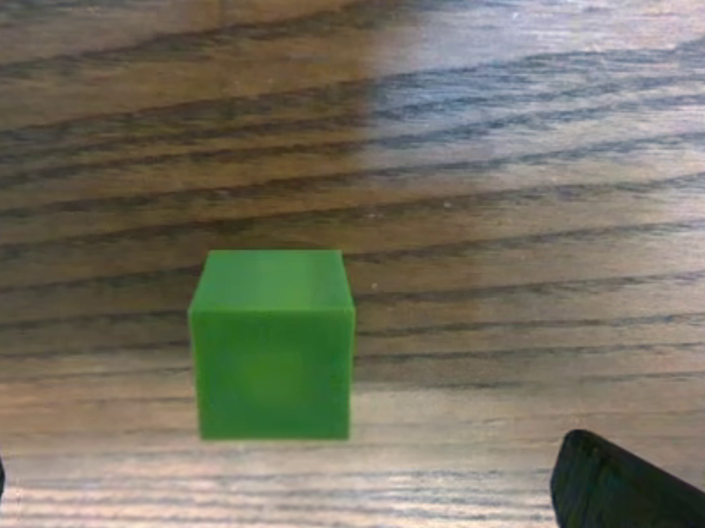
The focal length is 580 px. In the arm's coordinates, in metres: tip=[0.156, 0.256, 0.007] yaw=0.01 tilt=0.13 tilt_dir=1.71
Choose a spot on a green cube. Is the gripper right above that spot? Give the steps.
Green cube: at (272, 368)
Going straight down, the gripper lands at: (279, 377)
Gap right in the picture ≈ -0.001 m
Gap up in the picture ≈ 0.018 m
Picture right, in the arm's axes = (cos(yaw), sin(yaw)) = (cos(0.01), sin(0.01)) = (1.000, 0.010)
Picture up, in the arm's axes = (-sin(yaw), cos(yaw)) = (-0.010, 1.000)
Move = gap right * picture right + gap up * picture up = -0.001 * (1.000, 0.010) + 0.018 * (-0.010, 1.000) = (-0.001, 0.018) m
Goal = tip + move = (0.156, 0.256) + (-0.001, 0.018) = (0.155, 0.274) m
Distance to move = sqrt((-0.001)^2 + 0.018^2) = 0.018 m
Lined up (within 0.02 m)? 0.018 < 0.02, so yes
